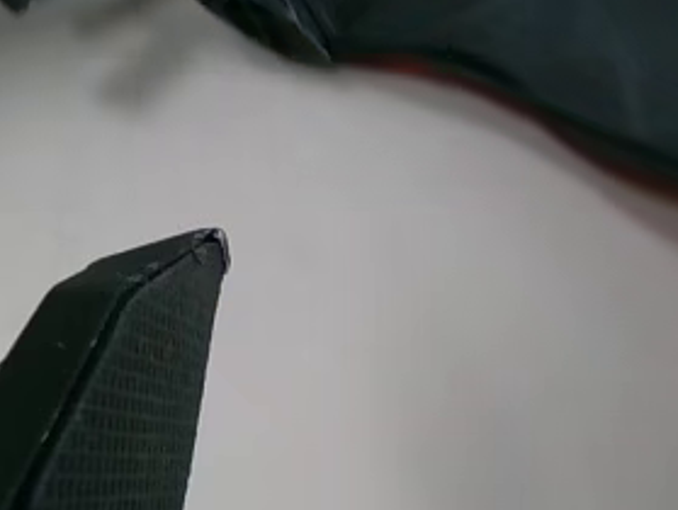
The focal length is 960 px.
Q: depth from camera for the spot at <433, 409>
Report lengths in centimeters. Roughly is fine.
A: 24 centimeters.
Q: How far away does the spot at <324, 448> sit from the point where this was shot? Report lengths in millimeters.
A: 235 millimeters.
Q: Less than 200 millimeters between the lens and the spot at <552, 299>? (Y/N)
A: N.
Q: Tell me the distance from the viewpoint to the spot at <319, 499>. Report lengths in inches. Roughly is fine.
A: 9 inches.
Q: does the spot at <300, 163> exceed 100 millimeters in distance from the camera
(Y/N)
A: Y.
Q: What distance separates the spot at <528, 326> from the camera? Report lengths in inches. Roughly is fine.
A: 10 inches.
